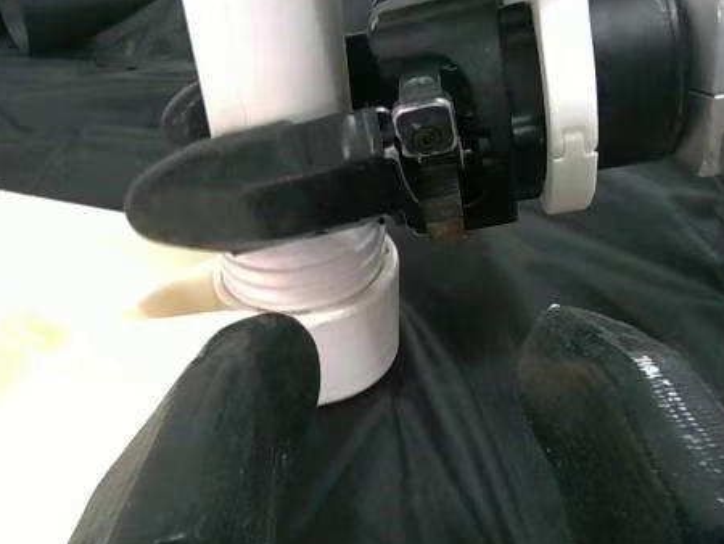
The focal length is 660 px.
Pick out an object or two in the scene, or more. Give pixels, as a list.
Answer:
- corner socket [322,330]

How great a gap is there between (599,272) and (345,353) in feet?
0.34

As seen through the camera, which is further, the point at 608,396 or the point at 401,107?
the point at 401,107

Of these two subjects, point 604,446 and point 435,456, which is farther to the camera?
point 435,456

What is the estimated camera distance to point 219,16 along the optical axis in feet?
0.42

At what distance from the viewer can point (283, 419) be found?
0.08m

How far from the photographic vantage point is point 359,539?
143 millimetres

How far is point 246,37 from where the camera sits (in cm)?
12.9

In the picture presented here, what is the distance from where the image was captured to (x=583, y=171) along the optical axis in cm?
13.5

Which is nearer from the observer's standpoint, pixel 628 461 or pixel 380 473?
pixel 628 461

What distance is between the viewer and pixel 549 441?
0.298 feet

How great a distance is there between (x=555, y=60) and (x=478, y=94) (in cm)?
1.5

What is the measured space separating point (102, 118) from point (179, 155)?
0.27 metres

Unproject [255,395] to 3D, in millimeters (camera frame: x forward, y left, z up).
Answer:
(72, 12, -14)

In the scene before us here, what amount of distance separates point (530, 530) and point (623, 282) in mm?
107

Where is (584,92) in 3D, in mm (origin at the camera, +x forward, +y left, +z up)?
(126, -43, 34)

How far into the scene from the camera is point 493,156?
13.3 centimetres

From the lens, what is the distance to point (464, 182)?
0.14 meters
